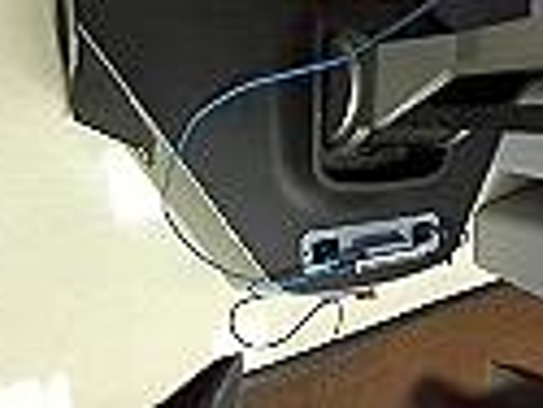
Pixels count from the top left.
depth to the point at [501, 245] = 105 cm.
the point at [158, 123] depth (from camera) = 39 cm.
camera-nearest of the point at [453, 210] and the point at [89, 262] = The point at [453, 210].
